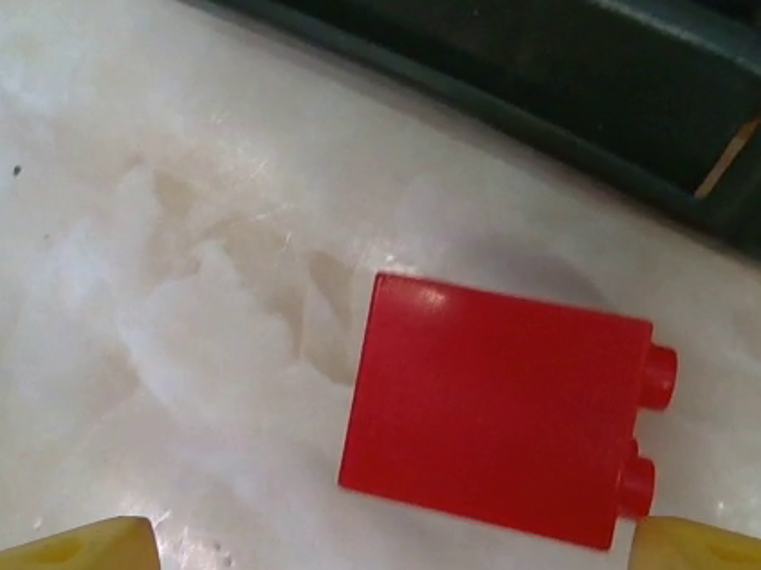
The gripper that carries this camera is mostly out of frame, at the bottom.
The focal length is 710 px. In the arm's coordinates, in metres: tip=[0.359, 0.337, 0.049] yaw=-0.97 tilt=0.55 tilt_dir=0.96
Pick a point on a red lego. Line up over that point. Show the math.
Red lego: pixel (495, 412)
Going straight down, the gripper lands at: (436, 491)
Error right in the picture ≈ 0.012 m
Error up in the picture ≈ 0.018 m
Picture right, in the arm's axes = (cos(yaw), sin(yaw)) = (cos(-0.97), sin(-0.97)) = (0.565, -0.825)
Picture up, in the arm's axes = (-sin(yaw), cos(yaw)) = (0.825, 0.565)
Move = error right · picture right + error up · picture up = 0.012 · (0.565, -0.825) + 0.018 · (0.825, 0.565) = (0.022, 0.000) m
Target = tip + move = (0.359, 0.337) + (0.022, 0.000) = (0.381, 0.337) m
Distance to move = √(0.022² + 0.000²) = 0.022 m
Lined up to begin with (within 0.02 m)? 0.022 ≥ 0.02, so no
